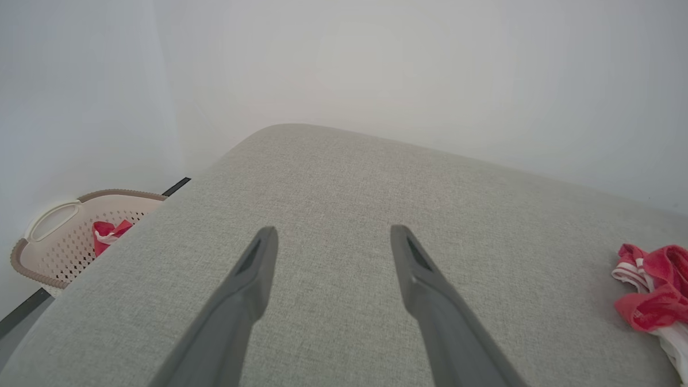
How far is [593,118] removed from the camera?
497mm

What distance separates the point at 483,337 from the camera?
0.205ft

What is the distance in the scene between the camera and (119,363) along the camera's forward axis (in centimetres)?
16.9

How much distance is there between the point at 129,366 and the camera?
0.551 ft

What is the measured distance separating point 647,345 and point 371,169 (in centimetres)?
30.8

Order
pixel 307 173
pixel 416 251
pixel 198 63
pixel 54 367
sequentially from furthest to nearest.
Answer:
1. pixel 198 63
2. pixel 307 173
3. pixel 54 367
4. pixel 416 251

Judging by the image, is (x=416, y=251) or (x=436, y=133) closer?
(x=416, y=251)

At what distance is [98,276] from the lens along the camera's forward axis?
0.216 meters

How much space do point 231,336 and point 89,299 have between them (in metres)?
0.216

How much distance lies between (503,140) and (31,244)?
90.1 cm

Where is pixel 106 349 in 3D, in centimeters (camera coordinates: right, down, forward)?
(-15.3, 10.0, 17.3)

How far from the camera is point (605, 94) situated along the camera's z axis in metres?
0.471

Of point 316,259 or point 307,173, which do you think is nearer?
point 316,259

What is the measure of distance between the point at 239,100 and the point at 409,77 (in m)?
0.406

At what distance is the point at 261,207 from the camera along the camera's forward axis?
0.990ft

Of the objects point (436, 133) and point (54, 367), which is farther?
point (436, 133)

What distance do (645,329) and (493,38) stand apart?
1.482 feet

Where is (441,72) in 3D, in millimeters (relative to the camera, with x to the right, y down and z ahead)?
(181, -228, 526)

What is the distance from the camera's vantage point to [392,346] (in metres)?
0.210

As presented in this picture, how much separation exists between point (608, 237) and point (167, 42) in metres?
0.888

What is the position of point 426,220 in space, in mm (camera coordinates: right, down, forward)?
(88, 29, 308)

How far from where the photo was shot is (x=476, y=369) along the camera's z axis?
57mm

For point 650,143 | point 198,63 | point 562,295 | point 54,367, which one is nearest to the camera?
point 54,367
